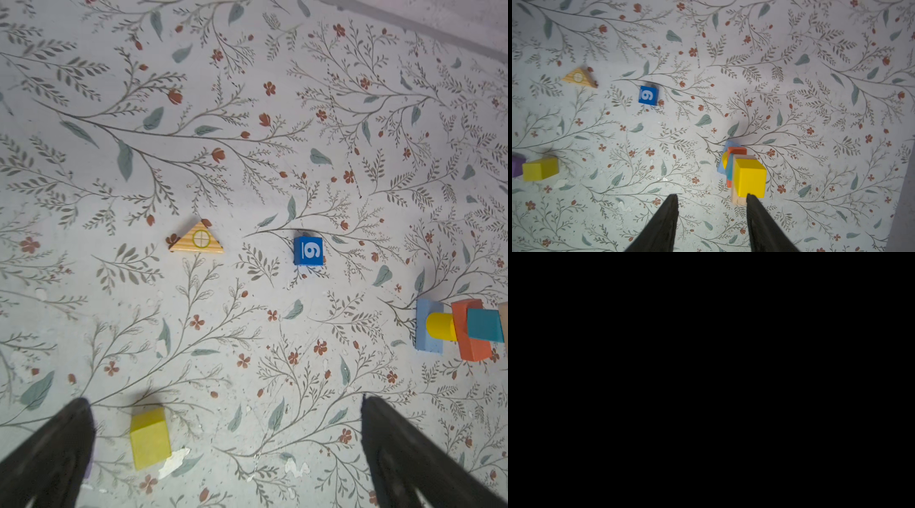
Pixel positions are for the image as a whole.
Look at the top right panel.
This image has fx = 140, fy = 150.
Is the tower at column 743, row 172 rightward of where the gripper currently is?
yes
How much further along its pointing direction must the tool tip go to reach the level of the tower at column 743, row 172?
approximately 48 millimetres
